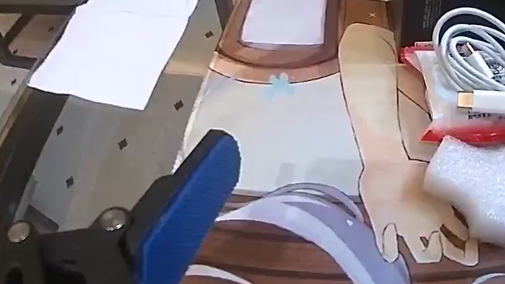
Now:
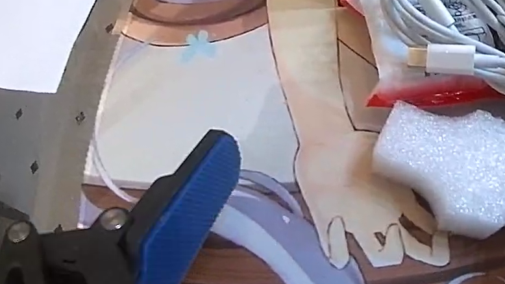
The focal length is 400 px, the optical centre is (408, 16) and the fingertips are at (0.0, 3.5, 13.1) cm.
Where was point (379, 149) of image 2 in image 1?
[430, 170]
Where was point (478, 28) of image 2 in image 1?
out of view
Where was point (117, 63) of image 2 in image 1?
[205, 92]
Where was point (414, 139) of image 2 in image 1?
[458, 163]
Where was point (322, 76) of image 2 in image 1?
[384, 116]
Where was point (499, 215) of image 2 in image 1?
out of view
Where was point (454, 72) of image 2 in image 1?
[492, 112]
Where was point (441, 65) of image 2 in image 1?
[483, 105]
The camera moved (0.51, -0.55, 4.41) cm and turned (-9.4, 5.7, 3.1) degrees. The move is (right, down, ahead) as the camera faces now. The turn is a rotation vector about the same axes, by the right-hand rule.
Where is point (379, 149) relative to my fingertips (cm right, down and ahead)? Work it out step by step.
Same point in image 1: (430, 170)
Lens distortion: too large to triangulate
Depth by eye ≈ 12.4 cm
Right of the camera ≈ -0.9 cm
Down from the camera ≈ 4.3 cm
Offset = (right, down, depth) − fingertips = (-0.9, 4.3, 12.4) − (0.0, 3.5, 13.1) = (-0.9, 0.8, -0.7) cm
If I closed now, would that point be between the fingertips? yes
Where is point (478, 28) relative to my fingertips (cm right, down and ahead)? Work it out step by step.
Same point in image 1: out of view, so can't triangulate
Depth by eye ≈ 14.9 cm
Right of the camera = (x − centre x) × depth ÷ focal length = (478 − 408) × 14.9 ÷ 400 = 2.6 cm
Down from the camera = (y − centre y) × depth ÷ focal length = (28 − 16) × 14.9 ÷ 400 = 0.4 cm
Offset = (right, down, depth) − fingertips = (2.6, 0.4, 14.9) − (0.0, 3.5, 13.1) = (2.6, -3.1, 1.8) cm
If I closed now, would that point be between the fingertips? no
